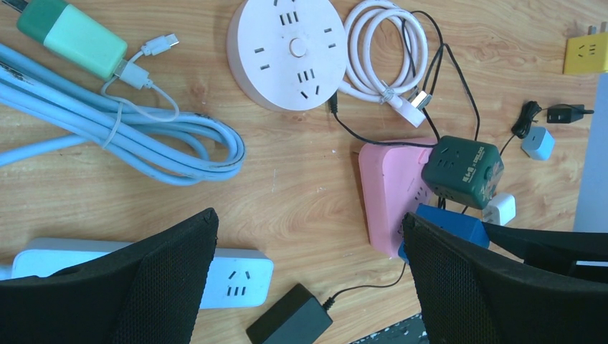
### Suppose the green charger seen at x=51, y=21 leans over sideways onto the black adapter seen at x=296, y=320. Which side of the green charger should be propped, right or left, camera's view?
Right

### To set a sponge in the opposite half of the image from the green charger, should the robot put it in the right or left half?
Right

### If an ultrasonic sensor beside the lens pinged both, which echo would return first: the green charger or the black adapter?
The green charger

### Were the two exactly the same model, which would appear tinier in this gripper's view, the white power strip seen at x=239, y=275 or the green charger?
The white power strip

### If the gripper's lateral error is its position minus the white power strip's, with leftward positive in the camera view, is that error positive or negative?
Negative

### When packing items in order from the camera's right side to its left side, would the gripper be packed after the white power strip?
No

